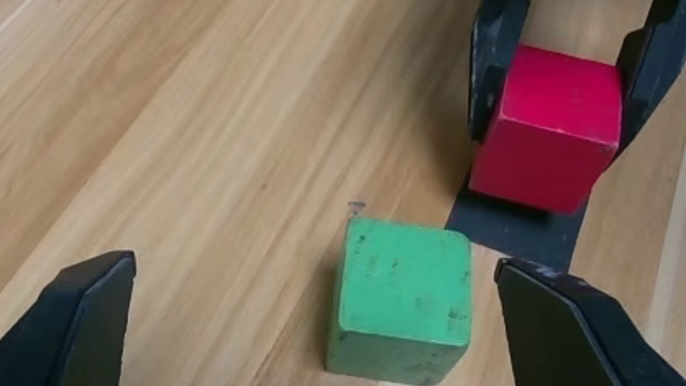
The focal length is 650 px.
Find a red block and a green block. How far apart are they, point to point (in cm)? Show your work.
Red block: pixel (550, 127), depth ≈ 21.3 cm
Green block: pixel (404, 299), depth ≈ 19.6 cm
Difference in the image plane ≈ 7.6 cm
Depth difference = 21.3 - 19.6 = 1.7 cm
Distance = √(difference in the image plane² + depth difference²) = √(7.6² + 1.7²) = 7.8 cm
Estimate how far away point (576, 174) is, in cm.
22.4
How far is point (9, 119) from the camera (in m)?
0.28
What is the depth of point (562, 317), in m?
0.10
